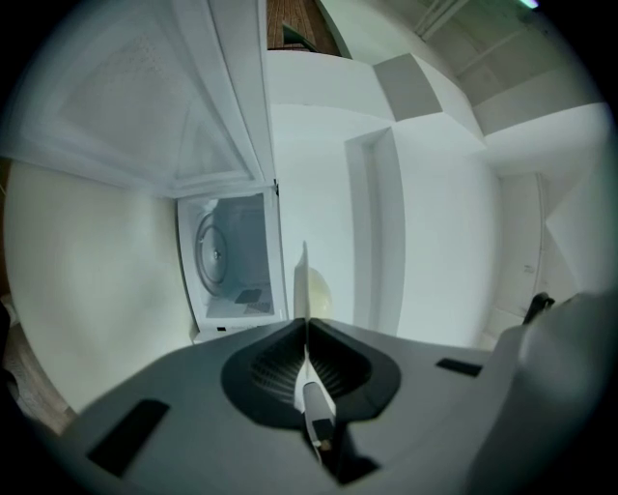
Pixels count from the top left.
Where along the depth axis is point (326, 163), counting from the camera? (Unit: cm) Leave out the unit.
57.9
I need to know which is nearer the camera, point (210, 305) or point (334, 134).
point (210, 305)
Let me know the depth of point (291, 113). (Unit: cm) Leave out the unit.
41.0
